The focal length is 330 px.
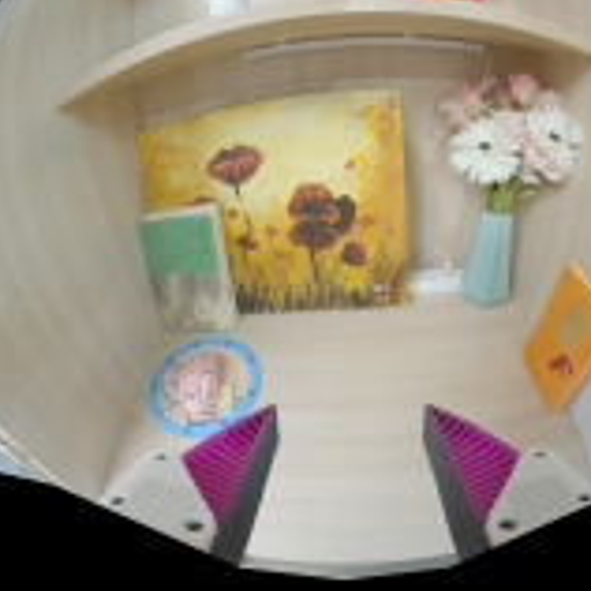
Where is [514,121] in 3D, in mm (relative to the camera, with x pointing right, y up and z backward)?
(295, 244, -330)

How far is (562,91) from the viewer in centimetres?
27.3

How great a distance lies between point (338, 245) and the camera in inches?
22.35

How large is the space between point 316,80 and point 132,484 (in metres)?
0.587

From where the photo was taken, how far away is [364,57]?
0.437m

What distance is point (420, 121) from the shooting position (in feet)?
1.610

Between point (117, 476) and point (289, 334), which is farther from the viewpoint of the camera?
point (289, 334)

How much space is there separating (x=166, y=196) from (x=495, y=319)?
677 millimetres

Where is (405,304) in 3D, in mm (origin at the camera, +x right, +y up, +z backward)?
(209, -19, -600)

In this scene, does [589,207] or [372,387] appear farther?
[372,387]

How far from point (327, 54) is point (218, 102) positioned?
8.46 inches

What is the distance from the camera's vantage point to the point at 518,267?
1.733 feet

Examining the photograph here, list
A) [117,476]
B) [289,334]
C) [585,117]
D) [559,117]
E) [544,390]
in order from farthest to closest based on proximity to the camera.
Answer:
[289,334], [117,476], [544,390], [559,117], [585,117]

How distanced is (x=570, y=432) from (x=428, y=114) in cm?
58.3

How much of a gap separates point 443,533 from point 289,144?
609mm

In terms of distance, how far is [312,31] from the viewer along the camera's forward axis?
1.133 ft

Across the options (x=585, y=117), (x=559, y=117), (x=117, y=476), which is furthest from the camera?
(x=117, y=476)

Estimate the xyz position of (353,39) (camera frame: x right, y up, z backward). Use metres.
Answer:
(0.075, 0.411, -0.399)

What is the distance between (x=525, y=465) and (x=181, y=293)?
62.7 cm

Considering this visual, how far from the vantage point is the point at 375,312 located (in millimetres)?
610

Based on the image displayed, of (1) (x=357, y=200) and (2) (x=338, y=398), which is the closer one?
(2) (x=338, y=398)

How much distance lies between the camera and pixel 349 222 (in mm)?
546

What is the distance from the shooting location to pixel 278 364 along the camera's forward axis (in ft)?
1.821
